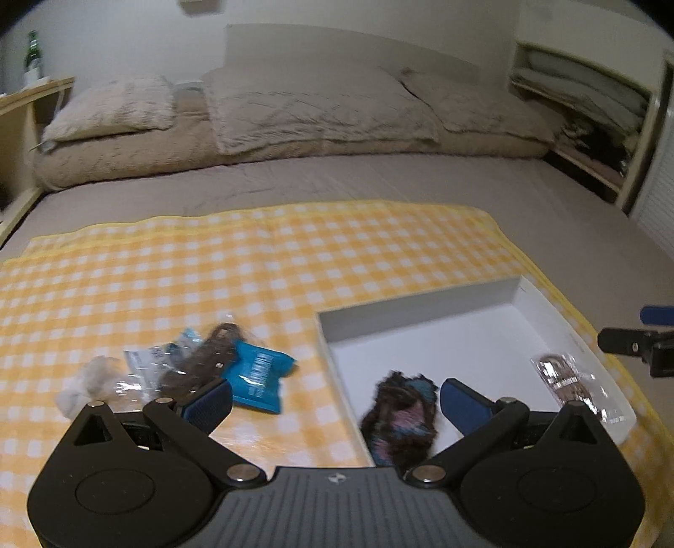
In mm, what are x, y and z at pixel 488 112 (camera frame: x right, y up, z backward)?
(592, 763, -952)

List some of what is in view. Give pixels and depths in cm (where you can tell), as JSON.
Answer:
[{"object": "bagged dark cord", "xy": [202, 358]}, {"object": "blue packet", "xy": [257, 375], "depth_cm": 28.2}, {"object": "yellow checked cloth", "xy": [253, 261], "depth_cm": 43.5}, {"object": "bagged tan cord", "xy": [569, 380]}, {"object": "white shallow box", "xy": [421, 325], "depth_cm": 37.5}]

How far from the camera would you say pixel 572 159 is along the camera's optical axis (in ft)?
3.444

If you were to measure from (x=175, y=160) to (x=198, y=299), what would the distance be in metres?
0.480

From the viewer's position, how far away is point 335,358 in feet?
1.077

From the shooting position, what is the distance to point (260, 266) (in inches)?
16.98

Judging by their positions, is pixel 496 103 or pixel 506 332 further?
pixel 496 103

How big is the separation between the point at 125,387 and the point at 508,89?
1927mm

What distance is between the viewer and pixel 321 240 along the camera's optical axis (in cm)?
48.8

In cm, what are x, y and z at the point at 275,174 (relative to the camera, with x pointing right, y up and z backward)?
(-14.3, 30.7, -67.3)

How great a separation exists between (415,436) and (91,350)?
35.3cm

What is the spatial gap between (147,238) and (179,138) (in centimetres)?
37.4

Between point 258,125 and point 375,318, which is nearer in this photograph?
point 375,318

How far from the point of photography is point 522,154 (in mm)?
1064

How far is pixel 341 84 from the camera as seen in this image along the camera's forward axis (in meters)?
0.810

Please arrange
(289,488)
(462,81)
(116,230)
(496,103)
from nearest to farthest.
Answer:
(289,488) < (116,230) < (496,103) < (462,81)

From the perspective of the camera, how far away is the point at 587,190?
0.987 meters

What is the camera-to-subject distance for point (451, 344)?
1.171 ft
